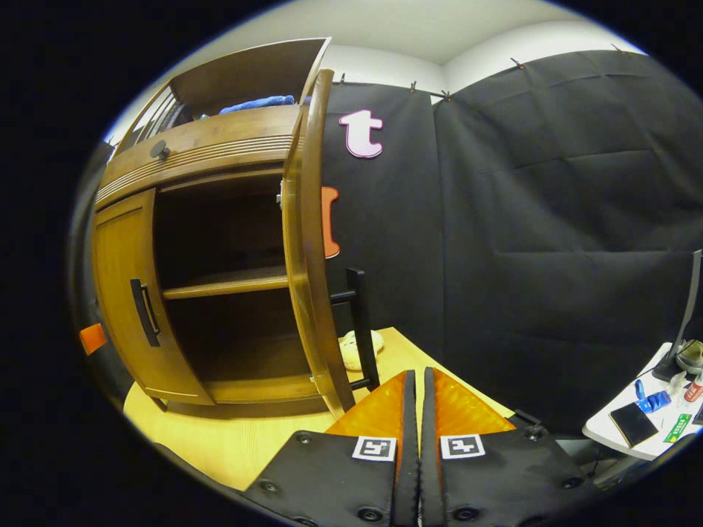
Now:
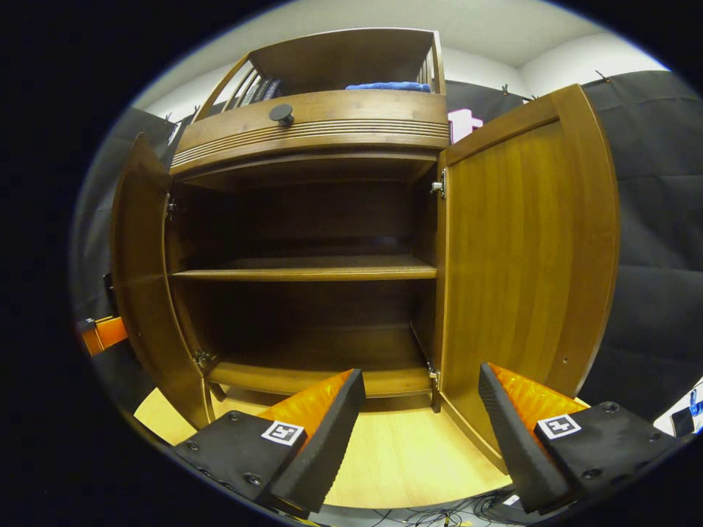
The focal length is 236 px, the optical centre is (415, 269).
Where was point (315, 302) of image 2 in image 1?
[220, 316]
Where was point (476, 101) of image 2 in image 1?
[380, 101]
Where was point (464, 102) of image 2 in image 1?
[369, 103]
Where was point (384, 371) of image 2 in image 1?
[277, 379]
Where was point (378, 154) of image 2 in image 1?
[229, 175]
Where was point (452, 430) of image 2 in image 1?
hidden
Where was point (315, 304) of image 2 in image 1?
[221, 318]
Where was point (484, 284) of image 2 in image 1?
[297, 292]
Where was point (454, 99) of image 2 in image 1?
[356, 101]
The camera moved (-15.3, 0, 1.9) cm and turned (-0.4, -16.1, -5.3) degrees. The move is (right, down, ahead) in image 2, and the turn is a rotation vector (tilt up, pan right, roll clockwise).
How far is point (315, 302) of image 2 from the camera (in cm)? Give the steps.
Same point in image 1: (220, 316)
Lens distortion: too large to triangulate
Depth by eye ~ 73.4 cm
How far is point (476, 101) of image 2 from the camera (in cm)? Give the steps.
Same point in image 1: (380, 101)
Lens distortion: too large to triangulate
Depth by eye ~ 92.7 cm
